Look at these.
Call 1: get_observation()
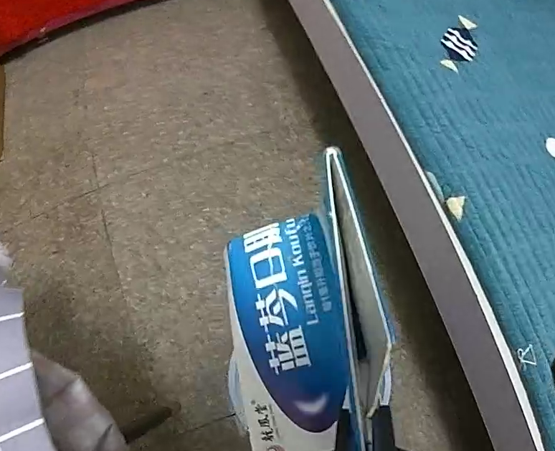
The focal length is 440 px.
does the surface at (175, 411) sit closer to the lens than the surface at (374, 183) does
Yes
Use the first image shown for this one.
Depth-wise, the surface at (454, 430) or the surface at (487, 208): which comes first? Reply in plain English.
When the surface at (454, 430) and the surface at (487, 208) are compared by distance to the camera, the closer is the surface at (487, 208).
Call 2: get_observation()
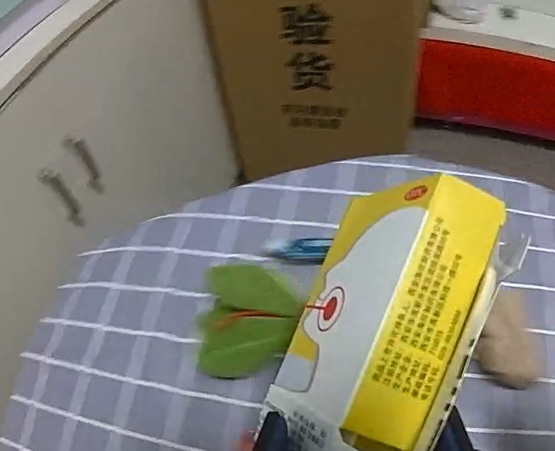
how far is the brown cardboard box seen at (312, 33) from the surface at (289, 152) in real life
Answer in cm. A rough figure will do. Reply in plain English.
The brown cardboard box seen at (312, 33) lies at a distance from the surface at (289, 152) of about 36cm.
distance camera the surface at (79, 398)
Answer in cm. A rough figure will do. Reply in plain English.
Measured from the camera, the surface at (79, 398) is 26cm away.
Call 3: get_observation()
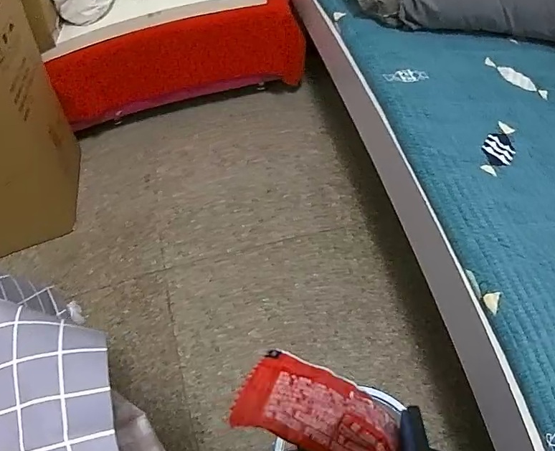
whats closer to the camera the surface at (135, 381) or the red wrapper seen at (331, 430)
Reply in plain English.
The nearer to the camera, of the surface at (135, 381) and the red wrapper seen at (331, 430), is the red wrapper seen at (331, 430).
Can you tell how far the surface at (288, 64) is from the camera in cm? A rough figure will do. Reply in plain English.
Along the camera's viewing axis, the surface at (288, 64) is 139cm out.
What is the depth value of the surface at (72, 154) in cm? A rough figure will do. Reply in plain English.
Looking through the camera, the surface at (72, 154) is about 130cm away.
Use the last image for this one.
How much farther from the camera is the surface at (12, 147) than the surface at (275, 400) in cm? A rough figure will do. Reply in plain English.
The camera's distance to the surface at (12, 147) is greater than its distance to the surface at (275, 400) by 84cm.
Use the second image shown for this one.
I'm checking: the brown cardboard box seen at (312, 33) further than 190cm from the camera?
No
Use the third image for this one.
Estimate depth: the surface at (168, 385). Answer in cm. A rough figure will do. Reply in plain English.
The surface at (168, 385) appears at a camera distance of 95cm.
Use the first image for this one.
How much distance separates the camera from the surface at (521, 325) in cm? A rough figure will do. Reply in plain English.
From the lens, the surface at (521, 325) is about 50cm away.
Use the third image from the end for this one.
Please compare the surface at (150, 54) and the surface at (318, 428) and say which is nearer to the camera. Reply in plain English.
Of the surface at (150, 54) and the surface at (318, 428), nearest the camera position is the surface at (318, 428).
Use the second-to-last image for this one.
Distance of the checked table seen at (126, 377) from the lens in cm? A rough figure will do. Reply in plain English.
From where the picture was taken, the checked table seen at (126, 377) is about 27cm away.
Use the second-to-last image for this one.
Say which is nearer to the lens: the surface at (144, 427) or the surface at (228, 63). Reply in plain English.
Between the surface at (144, 427) and the surface at (228, 63), the one closer to the camera is the surface at (144, 427).
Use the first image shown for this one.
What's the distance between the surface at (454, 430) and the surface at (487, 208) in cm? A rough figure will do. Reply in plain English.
A straight line from the surface at (454, 430) to the surface at (487, 208) would be 56cm long.
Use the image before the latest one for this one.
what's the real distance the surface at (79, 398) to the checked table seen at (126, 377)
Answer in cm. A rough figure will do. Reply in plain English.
The real-world distance between the surface at (79, 398) and the checked table seen at (126, 377) is approximately 4cm.
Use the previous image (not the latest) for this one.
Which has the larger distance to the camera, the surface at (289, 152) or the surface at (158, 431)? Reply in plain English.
Comparing the surface at (289, 152) with the surface at (158, 431), the object at greater depth is the surface at (289, 152).
